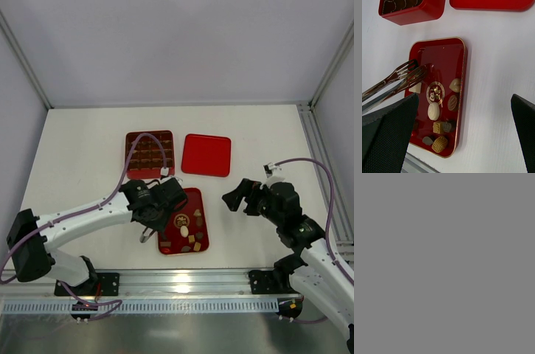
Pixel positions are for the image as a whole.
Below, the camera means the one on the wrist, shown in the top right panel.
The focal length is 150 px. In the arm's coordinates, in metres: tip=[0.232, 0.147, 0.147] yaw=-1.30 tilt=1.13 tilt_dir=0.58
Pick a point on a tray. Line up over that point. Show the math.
Tray: at (463, 83)
Spot straight below the gripper: (508, 100)
Gap right in the picture ~ -0.085 m
Gap up in the picture ~ 0.034 m
Picture right, in the arm's axes = (cos(yaw), sin(yaw)) = (cos(-1.30), sin(-1.30)) = (0.267, -0.964)
Picture up, in the arm's axes = (-sin(yaw), cos(yaw)) = (0.964, 0.267)
Move = gap right * picture right + gap up * picture up = -0.085 * (0.267, -0.964) + 0.034 * (0.964, 0.267) = (0.010, 0.091) m
Target = tip + move = (0.232, 0.147) + (0.010, 0.091) = (0.242, 0.238) m
Distance to move = sqrt(0.010**2 + 0.091**2) = 0.092 m
Already lined up (within 0.02 m)? 0.092 >= 0.02, so no
